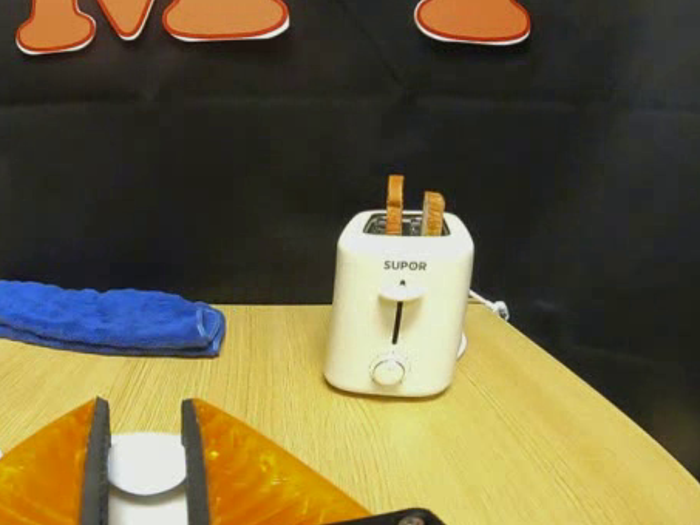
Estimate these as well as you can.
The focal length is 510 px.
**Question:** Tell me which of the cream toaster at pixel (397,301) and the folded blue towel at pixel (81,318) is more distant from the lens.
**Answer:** It's the folded blue towel.

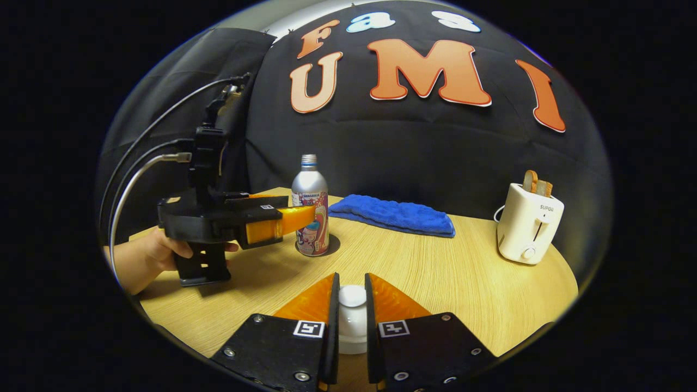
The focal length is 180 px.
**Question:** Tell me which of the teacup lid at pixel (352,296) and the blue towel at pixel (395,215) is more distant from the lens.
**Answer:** It's the blue towel.

